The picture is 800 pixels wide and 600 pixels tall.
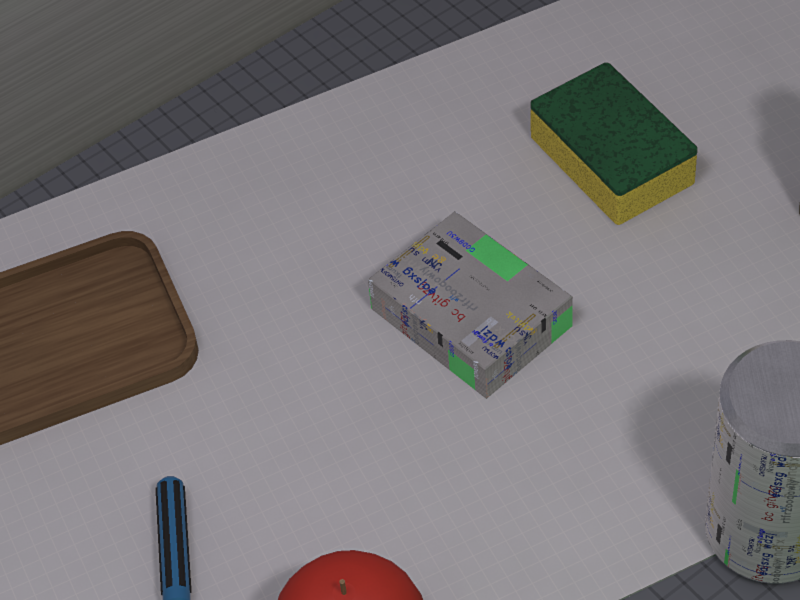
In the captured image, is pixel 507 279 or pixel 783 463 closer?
pixel 783 463

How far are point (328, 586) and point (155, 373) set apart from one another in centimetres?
20.9

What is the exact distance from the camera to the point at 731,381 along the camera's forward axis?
900 mm

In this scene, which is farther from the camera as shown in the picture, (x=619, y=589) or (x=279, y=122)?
(x=279, y=122)

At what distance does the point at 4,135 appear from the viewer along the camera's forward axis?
141.2cm

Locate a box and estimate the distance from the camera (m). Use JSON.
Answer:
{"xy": [471, 303], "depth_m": 1.058}

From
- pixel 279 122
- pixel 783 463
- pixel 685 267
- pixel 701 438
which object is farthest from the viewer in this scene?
pixel 279 122

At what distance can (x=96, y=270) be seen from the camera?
3.683ft

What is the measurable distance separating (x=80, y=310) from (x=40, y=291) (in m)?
0.029

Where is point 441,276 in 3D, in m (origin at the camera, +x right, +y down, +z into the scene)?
(0.023, -0.013, 1.071)

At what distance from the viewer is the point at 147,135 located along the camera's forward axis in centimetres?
119.4

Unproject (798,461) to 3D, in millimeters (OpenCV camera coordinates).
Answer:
(181, 73, 880)

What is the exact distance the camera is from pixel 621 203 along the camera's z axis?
110.6 centimetres

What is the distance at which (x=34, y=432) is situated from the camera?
1057mm

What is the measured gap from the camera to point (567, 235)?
1.121 meters

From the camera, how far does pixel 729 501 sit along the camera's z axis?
36.68 inches

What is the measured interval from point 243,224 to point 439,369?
16.0 cm

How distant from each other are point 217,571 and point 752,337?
0.319m
